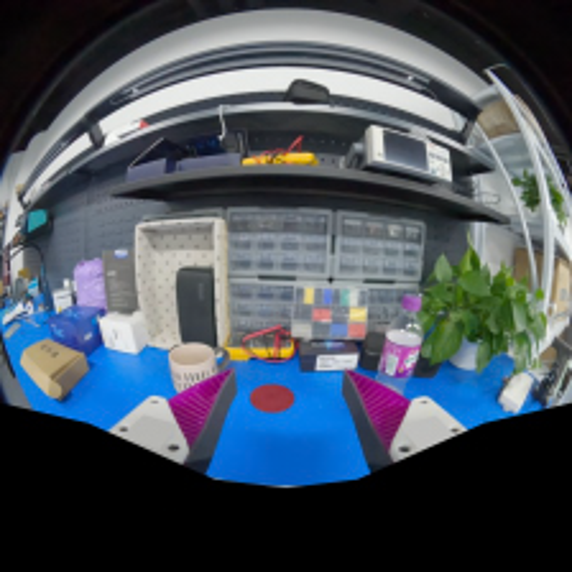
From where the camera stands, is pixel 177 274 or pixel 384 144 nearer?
pixel 384 144

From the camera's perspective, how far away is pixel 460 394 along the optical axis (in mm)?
341

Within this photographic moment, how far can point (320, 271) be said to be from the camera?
57.8 cm

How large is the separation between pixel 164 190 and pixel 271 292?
43.2 cm

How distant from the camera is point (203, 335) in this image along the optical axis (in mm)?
533

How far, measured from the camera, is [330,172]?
396 mm

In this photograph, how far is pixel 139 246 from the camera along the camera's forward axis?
1.594ft

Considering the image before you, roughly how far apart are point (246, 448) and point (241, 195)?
2.292ft

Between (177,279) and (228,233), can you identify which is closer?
(177,279)

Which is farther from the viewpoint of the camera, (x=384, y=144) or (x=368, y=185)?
(x=368, y=185)

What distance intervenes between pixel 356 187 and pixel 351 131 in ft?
0.80

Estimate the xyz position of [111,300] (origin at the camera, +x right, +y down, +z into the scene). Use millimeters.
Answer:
(-541, 46, 526)

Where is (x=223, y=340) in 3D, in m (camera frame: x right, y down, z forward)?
(-0.162, 0.142, 0.543)

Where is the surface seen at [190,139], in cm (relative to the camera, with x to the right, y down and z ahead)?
(-28.6, -43.3, 50.9)

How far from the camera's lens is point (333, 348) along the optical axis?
51.4 cm

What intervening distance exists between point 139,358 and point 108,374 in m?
0.11

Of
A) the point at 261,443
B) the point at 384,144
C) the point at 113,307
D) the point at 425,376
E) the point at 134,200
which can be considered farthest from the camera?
the point at 134,200

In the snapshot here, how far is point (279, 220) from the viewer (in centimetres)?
55.4

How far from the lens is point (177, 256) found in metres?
0.56

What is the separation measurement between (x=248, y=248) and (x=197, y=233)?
0.475ft

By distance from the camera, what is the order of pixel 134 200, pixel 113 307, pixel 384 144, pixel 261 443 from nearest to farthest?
1. pixel 261 443
2. pixel 384 144
3. pixel 113 307
4. pixel 134 200

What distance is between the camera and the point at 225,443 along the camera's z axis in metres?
0.28

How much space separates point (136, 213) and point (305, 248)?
699 millimetres
